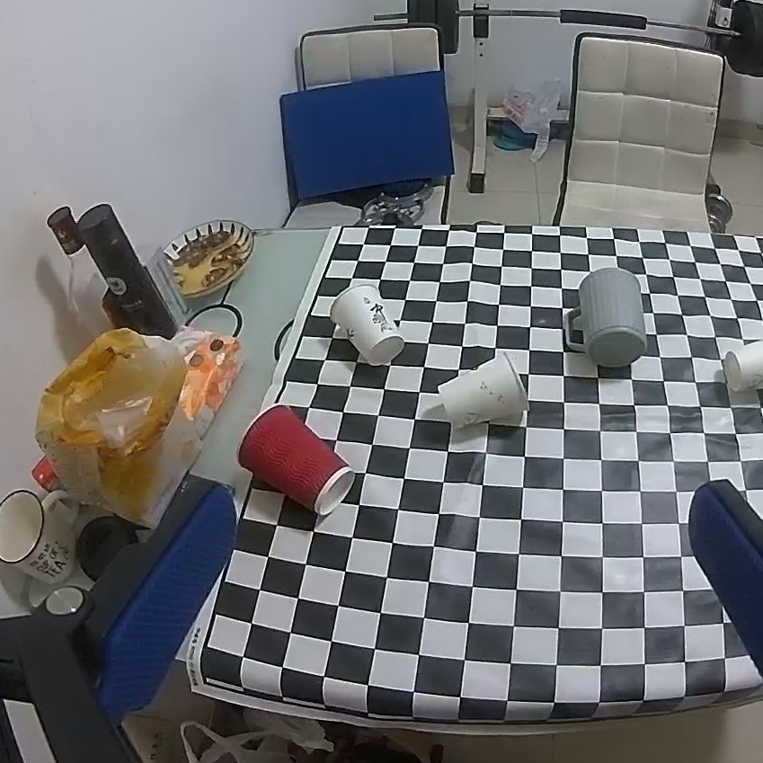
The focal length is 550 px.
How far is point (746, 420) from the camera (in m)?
0.638
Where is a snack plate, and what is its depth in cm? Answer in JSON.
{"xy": [209, 256], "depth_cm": 87.2}
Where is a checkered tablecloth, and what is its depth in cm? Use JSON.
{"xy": [546, 521], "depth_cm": 57.1}
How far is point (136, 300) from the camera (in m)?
0.630
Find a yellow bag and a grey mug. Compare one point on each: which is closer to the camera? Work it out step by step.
Yellow bag: at (115, 422), depth ~ 41.7 cm
Grey mug: at (609, 316), depth ~ 66.6 cm
Depths: 41.7 < 66.6
Answer: yellow bag
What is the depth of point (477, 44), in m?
2.063
